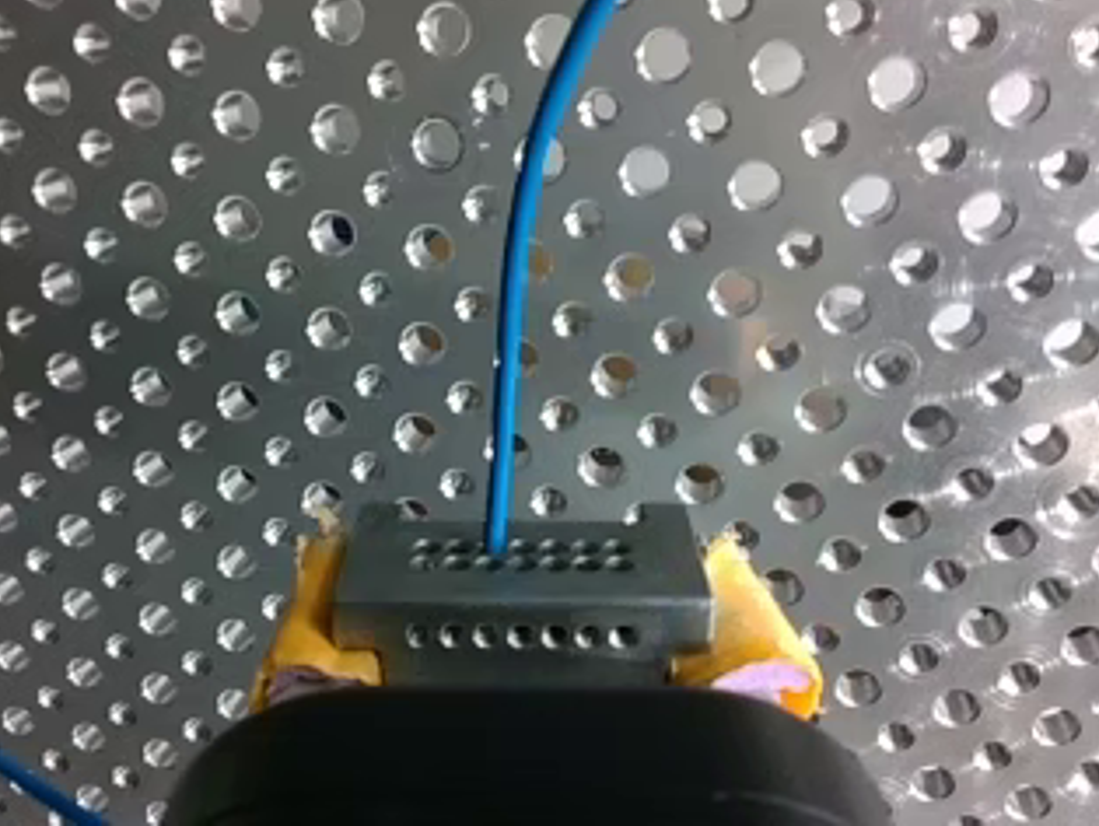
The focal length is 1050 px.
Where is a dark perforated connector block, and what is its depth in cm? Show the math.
Position in the image: (575, 610)
Edges: (337, 595), (708, 595)
Size in the image = 708 - 337 = 371 px
Physical size ≈ 4.1 cm
Distance = focal length * physical size / size in the image = 1050 * 4.1 / 371 = 11.6 cm
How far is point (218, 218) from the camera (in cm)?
21.5
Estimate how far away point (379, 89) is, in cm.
20.0
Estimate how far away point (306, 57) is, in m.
0.199
